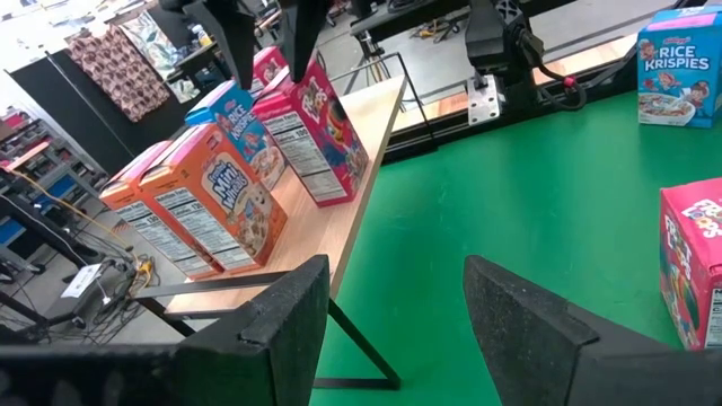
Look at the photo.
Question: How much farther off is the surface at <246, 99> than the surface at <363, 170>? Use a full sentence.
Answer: Depth-wise, the surface at <246, 99> exceeds the surface at <363, 170> by 6.0 centimetres.

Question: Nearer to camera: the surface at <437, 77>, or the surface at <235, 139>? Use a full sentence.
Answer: In the depth comparison of the surface at <437, 77> and the surface at <235, 139>, the closer one is the surface at <235, 139>.

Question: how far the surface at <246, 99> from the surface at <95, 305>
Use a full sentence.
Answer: Between the surface at <246, 99> and the surface at <95, 305>, the distance is 291.5 centimetres.

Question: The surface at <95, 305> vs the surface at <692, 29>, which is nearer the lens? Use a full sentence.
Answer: Between the surface at <692, 29> and the surface at <95, 305>, the nearer to the camera turns out to be the surface at <692, 29>.

